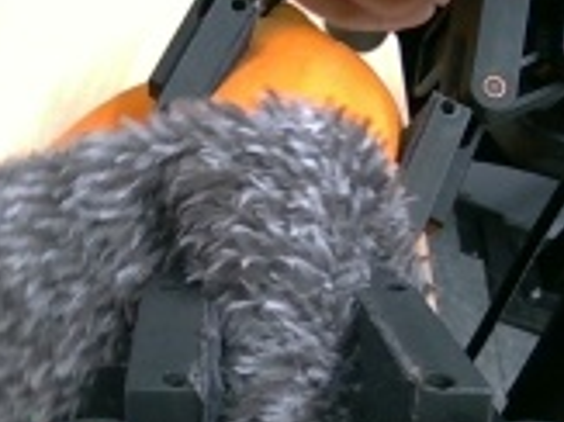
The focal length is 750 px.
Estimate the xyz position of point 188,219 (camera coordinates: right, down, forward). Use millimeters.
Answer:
(-13, 1, 103)

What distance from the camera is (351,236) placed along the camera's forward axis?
4.22 inches

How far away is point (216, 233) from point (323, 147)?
0.074ft

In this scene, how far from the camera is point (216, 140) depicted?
0.355 feet

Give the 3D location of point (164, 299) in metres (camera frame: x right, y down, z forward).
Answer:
(-0.015, 0.011, 0.094)

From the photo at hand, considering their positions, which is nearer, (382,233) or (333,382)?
(333,382)

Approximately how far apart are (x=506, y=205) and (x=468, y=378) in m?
1.632

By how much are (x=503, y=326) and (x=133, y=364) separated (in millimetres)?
1401

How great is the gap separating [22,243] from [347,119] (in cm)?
5.2

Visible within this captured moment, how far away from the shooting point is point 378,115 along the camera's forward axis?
0.179m

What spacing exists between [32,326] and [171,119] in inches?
1.45

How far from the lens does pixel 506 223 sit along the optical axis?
1.654m

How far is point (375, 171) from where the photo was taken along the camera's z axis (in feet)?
0.380

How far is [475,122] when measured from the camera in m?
0.164

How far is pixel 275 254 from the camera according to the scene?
9.7 centimetres

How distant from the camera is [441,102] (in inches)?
6.16

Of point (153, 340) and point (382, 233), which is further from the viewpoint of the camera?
point (382, 233)

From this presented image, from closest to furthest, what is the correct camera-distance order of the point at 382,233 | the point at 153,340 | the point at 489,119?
the point at 153,340 → the point at 382,233 → the point at 489,119

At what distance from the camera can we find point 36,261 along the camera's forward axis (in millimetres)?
104

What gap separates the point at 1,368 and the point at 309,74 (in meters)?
0.102

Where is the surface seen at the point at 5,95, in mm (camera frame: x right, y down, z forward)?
(-112, -47, 299)

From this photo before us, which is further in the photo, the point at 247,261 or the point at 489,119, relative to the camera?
the point at 489,119

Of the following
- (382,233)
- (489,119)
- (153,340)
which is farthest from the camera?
(489,119)
